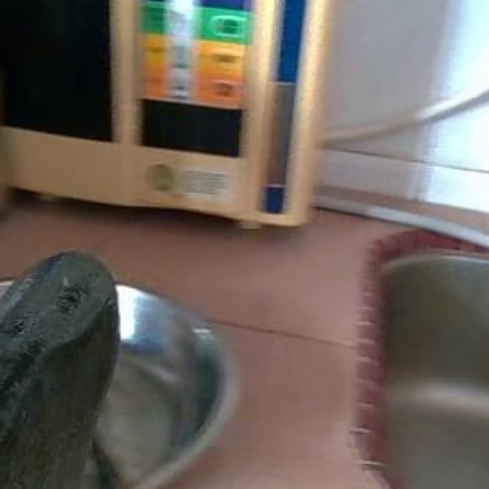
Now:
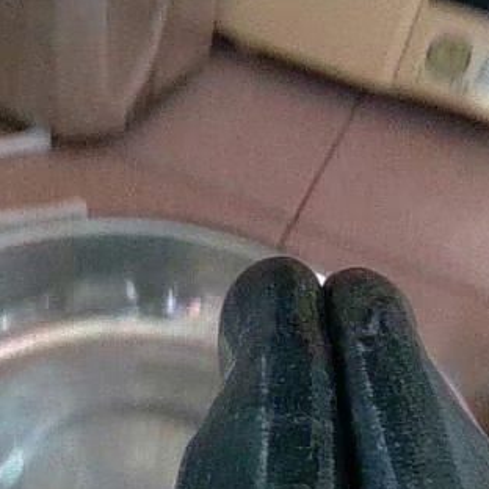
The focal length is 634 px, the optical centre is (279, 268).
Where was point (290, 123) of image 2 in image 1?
[67, 238]
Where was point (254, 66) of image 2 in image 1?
[49, 209]
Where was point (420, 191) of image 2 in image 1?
[154, 266]
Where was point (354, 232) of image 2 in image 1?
hidden
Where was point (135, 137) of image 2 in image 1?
out of view
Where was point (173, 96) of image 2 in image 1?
out of view
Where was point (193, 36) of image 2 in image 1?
out of view
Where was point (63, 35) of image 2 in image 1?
out of view
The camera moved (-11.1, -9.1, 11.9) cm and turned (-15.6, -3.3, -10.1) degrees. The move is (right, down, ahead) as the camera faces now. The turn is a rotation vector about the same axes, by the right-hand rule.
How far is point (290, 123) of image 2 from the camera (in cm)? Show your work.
In image 1: (67, 238)
Lens distortion: small
Corrected for the turn = (67, 238) rotated by (15.6, 3.3, 10.1) degrees = (120, 25)
Parallax in x = 120 − 290 = -170 px
Pixels from centre = 120 − 279 = -159 px
Depth = (focal length × move right − pixels from centre × move ahead) / parallax = (634 × (-11.1) − (-159) × 11.9) / (-170) = (-7037.4 − (-1892.1)) / (-170) = -5145.3 / (-170) = 30.3 cm
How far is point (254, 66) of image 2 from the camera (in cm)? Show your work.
In image 1: (49, 209)
Lens distortion: small
Corrected for the turn = (49, 209) rotated by (15.6, 3.3, 10.1) degrees = (105, -10)
Parallax in x = 105 − 254 = -149 px
Pixels from centre = 105 − 279 = -174 px
Depth = (focal length × move right − pixels from centre × move ahead) / parallax = (634 × (-11.1) − (-174) × 11.9) / (-149) = (-7037.4 − (-2070.6)) / (-149) = -4966.8 / (-149) = 33.3 cm
